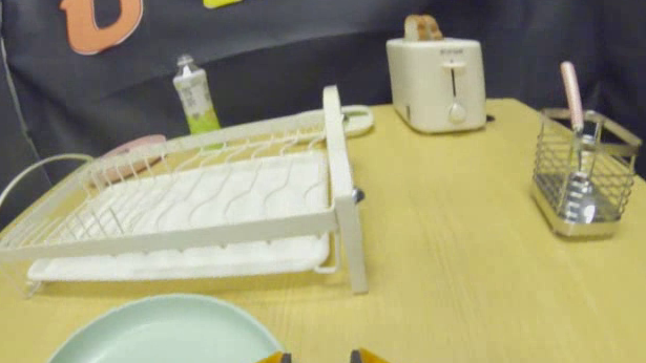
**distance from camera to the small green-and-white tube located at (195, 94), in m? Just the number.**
0.573

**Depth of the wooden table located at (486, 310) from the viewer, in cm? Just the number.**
20.1

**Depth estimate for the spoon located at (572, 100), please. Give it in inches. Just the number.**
10.1

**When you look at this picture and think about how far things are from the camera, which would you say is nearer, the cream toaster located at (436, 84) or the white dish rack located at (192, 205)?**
white dish rack

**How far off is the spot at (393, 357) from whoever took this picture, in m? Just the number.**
0.178

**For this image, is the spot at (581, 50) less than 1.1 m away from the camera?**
Yes

